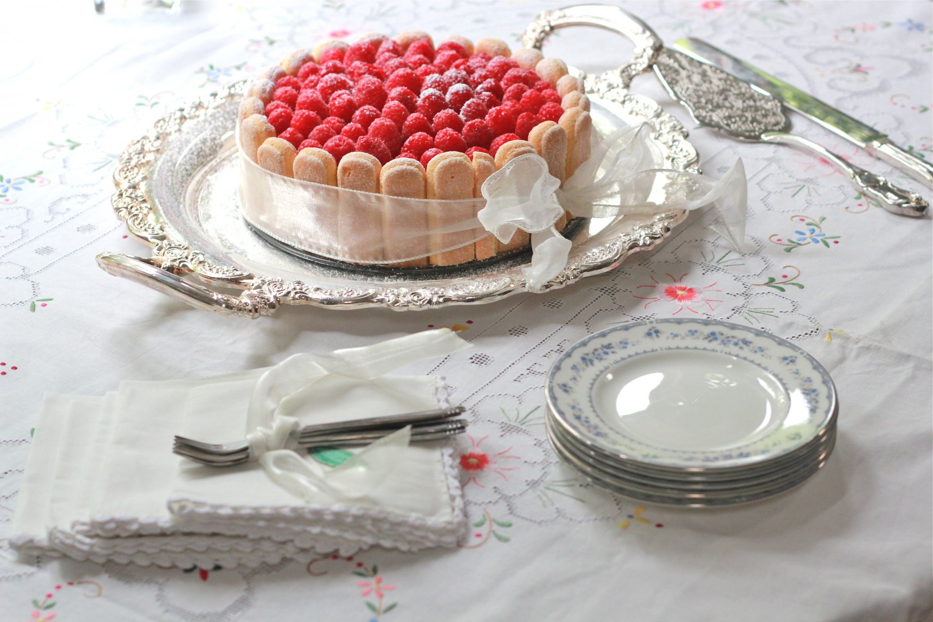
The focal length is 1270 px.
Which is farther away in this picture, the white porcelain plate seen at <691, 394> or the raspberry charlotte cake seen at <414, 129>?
The raspberry charlotte cake sits farther back.
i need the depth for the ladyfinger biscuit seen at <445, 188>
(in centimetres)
Depth: 84.4 cm.
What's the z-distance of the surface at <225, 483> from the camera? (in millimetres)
Depth: 668 mm.
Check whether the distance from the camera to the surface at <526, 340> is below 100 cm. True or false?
true
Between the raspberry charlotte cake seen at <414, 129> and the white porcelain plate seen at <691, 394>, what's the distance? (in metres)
Estimated: 0.283 m.
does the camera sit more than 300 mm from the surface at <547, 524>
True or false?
true
